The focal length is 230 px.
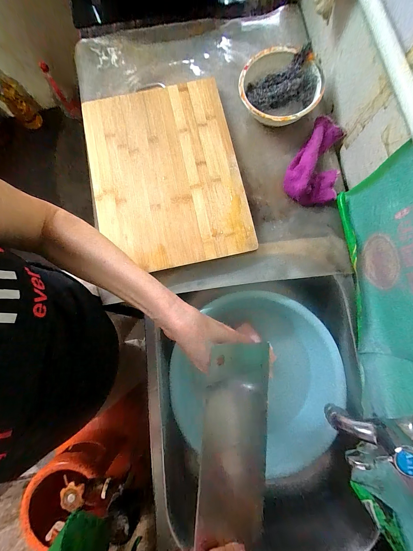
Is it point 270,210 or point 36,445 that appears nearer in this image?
point 36,445

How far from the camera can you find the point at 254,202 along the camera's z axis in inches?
17.95

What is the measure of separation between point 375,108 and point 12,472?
0.756 meters

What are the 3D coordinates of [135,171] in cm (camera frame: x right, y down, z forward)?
(-14.1, -20.6, 45.5)

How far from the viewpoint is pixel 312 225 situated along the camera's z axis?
0.441 m

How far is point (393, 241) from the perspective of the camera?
33.9 cm

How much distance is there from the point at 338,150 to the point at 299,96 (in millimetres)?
130

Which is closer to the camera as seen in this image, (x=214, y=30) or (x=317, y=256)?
(x=317, y=256)

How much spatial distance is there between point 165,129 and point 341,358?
567mm

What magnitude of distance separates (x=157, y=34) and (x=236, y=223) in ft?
1.561

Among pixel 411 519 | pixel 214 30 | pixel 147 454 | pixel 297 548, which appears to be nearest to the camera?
pixel 411 519

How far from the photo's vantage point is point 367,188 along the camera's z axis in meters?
0.377

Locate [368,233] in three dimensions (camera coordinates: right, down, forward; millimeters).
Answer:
(277, -72, 393)

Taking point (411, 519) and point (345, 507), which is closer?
point (411, 519)

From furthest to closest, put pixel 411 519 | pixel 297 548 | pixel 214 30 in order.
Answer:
1. pixel 214 30
2. pixel 297 548
3. pixel 411 519

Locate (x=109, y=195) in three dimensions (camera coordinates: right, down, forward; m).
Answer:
(-0.186, -0.154, 0.441)

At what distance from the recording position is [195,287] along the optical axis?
442 millimetres

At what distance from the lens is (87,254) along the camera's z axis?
0.279m

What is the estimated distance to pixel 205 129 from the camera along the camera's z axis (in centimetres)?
46.4

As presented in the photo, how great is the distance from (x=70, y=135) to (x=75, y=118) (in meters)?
0.108

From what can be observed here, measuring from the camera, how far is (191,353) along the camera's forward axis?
0.245 metres

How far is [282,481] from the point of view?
49.8 centimetres

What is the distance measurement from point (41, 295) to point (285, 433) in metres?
0.509
